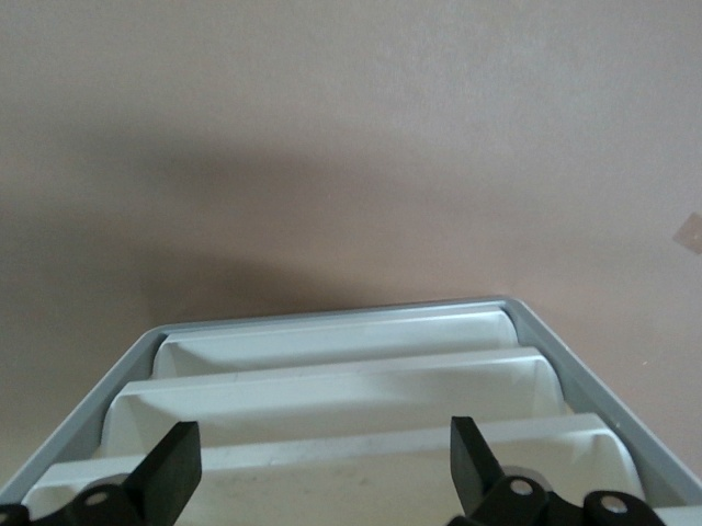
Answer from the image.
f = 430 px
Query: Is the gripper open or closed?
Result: The gripper is open.
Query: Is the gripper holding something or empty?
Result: Empty
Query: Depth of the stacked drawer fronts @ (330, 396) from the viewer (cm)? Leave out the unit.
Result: 25.0
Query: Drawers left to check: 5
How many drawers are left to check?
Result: There are 5 drawers left to check.
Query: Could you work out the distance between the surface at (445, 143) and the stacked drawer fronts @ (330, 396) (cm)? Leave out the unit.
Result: 18.1
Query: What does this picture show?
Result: A grey-framed plastic unit with white, drawer-like sections sits against a plain beige-grey surface, with two black gripper fingers at the bottom edge.
